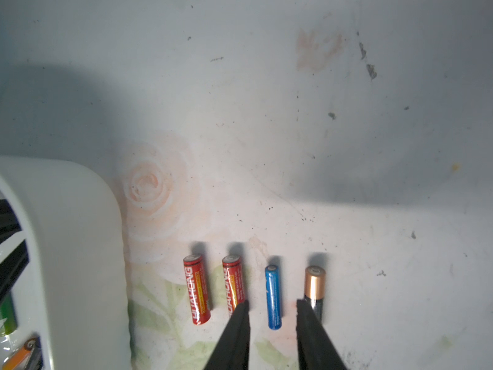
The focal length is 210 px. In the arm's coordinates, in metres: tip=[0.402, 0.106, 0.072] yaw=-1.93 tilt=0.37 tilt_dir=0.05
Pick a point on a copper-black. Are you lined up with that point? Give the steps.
Copper-black: pixel (315, 281)
Going straight down, the gripper lands at: (278, 252)
Gap right in the image ~ 0.026 m
Gap up in the image ~ -0.013 m
Image right, in the arm's axes = (cos(yaw), sin(yaw)) = (cos(-1.93), sin(-1.93)) = (-0.352, -0.936)
Image up, in the arm's axes = (-sin(yaw), cos(yaw)) = (0.936, -0.352)
Move = gap right * image right + gap up * image up = 0.026 * (-0.352, -0.936) + (-0.013) * (0.936, -0.352) = (-0.021, -0.020) m
Target = tip + move = (0.402, 0.106) + (-0.021, -0.020) = (0.381, 0.086) m
Distance to move = sqrt((-0.021)**2 + (-0.020)**2) = 0.029 m
Lined up (within 0.02 m)? 0.029 >= 0.02, so no
